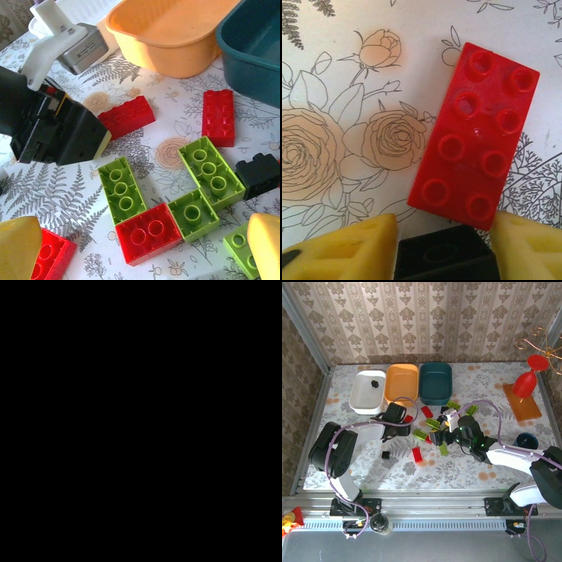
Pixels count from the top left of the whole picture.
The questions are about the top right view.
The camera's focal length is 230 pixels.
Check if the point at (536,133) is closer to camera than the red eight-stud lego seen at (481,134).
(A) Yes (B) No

B

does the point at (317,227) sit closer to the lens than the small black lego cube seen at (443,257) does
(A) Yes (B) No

B

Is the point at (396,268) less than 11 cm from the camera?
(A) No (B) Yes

B

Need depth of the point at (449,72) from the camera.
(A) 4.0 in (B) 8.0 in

A

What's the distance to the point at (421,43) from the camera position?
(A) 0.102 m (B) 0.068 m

A

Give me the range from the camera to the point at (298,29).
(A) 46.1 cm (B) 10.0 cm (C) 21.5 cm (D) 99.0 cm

B

